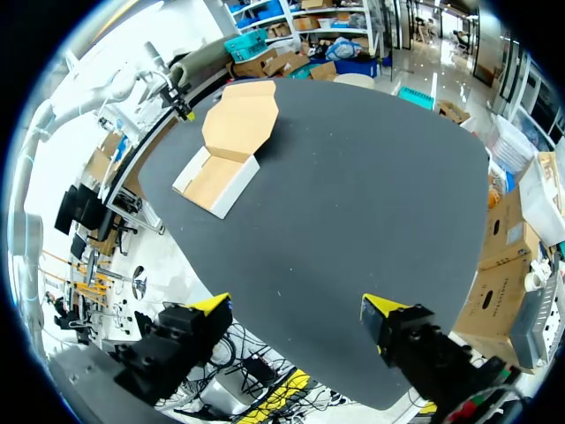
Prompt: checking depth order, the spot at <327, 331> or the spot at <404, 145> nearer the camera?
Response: That's the spot at <327, 331>.

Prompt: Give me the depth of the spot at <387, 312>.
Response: I'd estimate 8 centimeters.

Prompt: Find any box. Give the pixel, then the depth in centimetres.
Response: <228, 146>, 39 centimeters

